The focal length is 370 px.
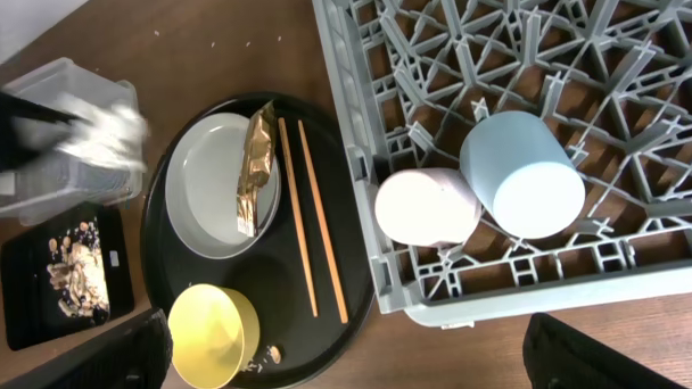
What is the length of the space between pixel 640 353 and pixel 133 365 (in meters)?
0.380

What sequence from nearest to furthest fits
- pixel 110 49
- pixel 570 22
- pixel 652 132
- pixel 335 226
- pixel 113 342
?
1. pixel 113 342
2. pixel 652 132
3. pixel 570 22
4. pixel 335 226
5. pixel 110 49

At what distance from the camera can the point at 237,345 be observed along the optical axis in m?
0.457

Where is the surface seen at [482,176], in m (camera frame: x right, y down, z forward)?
(0.098, -0.013, 0.265)

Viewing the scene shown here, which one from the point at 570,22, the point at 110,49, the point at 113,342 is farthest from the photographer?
the point at 110,49

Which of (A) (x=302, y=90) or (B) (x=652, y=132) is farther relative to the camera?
(A) (x=302, y=90)

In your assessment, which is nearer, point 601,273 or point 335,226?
point 601,273

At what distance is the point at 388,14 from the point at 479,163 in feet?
0.624

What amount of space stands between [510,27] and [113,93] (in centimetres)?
54.1

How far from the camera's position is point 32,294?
64.9 cm

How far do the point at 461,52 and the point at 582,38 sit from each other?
116 millimetres

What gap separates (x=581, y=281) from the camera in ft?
0.994

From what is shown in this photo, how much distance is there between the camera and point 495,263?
0.337 m

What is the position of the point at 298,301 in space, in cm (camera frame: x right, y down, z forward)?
(-5.6, 12.7, 43.5)

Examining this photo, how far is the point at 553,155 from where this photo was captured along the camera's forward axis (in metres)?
0.235

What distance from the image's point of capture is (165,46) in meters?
0.567

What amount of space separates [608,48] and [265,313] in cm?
44.7

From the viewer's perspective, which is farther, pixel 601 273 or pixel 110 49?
pixel 110 49

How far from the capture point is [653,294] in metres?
0.280

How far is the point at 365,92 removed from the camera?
37.5 cm

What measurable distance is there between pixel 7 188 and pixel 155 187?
350mm

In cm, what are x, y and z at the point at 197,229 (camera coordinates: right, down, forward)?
(-20.2, 4.7, 50.1)

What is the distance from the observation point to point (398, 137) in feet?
1.258
